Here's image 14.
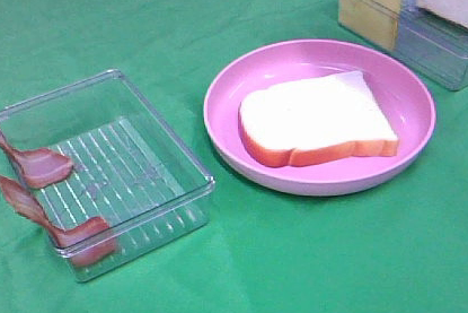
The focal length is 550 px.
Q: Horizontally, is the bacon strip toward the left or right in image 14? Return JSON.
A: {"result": "left"}
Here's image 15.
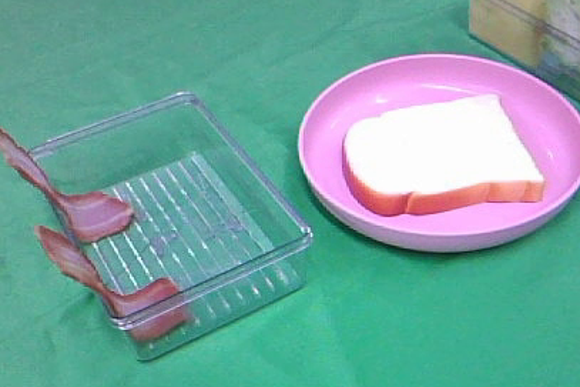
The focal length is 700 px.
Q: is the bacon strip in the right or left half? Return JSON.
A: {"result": "left"}
